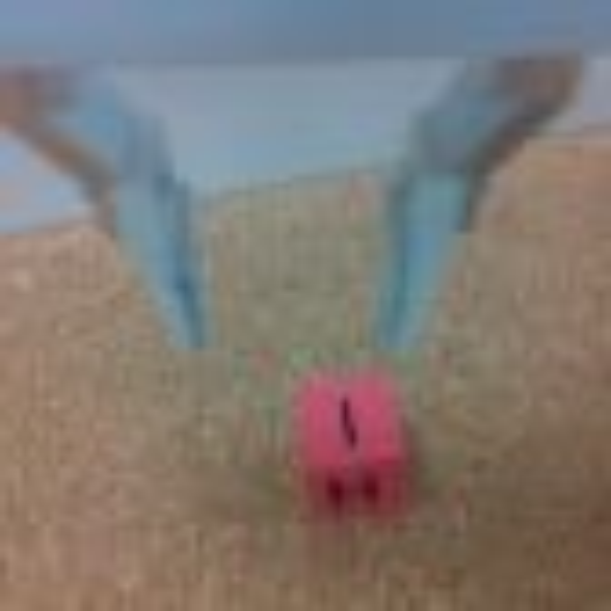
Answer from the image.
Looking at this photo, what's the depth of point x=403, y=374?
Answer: 32.0 centimeters
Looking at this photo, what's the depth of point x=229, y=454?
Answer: 29.9 centimeters
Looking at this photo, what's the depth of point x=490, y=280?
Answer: 35.2 centimeters
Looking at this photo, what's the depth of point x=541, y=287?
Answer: 34.7 centimeters
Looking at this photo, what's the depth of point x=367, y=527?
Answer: 27.6 centimeters
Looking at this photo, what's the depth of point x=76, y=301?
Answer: 35.6 centimeters
